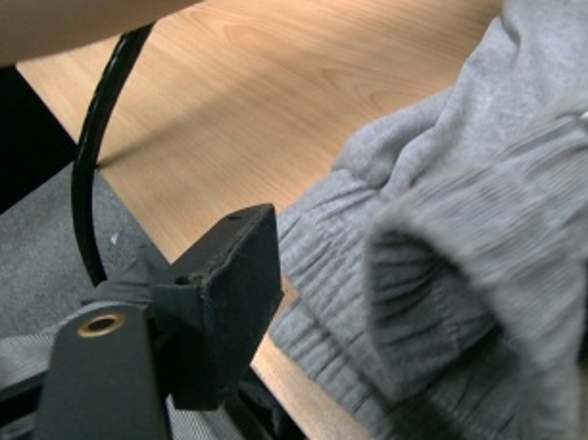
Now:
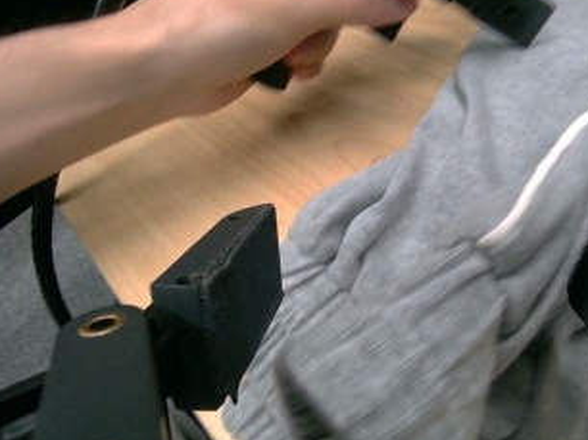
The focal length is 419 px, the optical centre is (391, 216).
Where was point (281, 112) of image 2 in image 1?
[314, 69]
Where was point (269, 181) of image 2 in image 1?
[306, 133]
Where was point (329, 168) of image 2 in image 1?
[366, 118]
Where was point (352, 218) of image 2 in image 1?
[404, 145]
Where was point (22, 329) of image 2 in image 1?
[47, 319]
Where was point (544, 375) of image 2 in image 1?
out of view
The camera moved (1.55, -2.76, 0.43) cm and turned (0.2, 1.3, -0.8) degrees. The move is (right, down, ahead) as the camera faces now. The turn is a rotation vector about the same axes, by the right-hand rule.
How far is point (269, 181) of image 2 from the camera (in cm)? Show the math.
Match in image 1: (306, 133)
Lens distortion: small
Corrected for the turn = (306, 133) rotated by (-0.2, -1.3, 0.8) degrees = (297, 133)
Disparity in y = 133 - 181 = -48 px
Pixels from centre = 133 - 216 = -83 px
Depth = (focal length · move down - pixels from centre · move ahead) / disparity = (419 · (-2.76) - (-83) · 0.43) / (-48) = (-1156.44 - (-35.69)) / (-48) = -1120.75 / (-48) = 23.3 cm
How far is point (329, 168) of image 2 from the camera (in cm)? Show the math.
Match in image 1: (366, 118)
Lens distortion: small
Corrected for the turn = (366, 118) rotated by (-0.2, -1.3, 0.8) degrees = (358, 119)
Disparity in y = 119 - 168 = -49 px
Pixels from centre = 119 - 216 = -97 px
Depth = (focal length · move down - pixels from centre · move ahead) / disparity = (419 · (-2.76) - (-97) · 0.43) / (-49) = (-1156.44 - (-41.71)) / (-49) = -1114.73 / (-49) = 22.7 cm
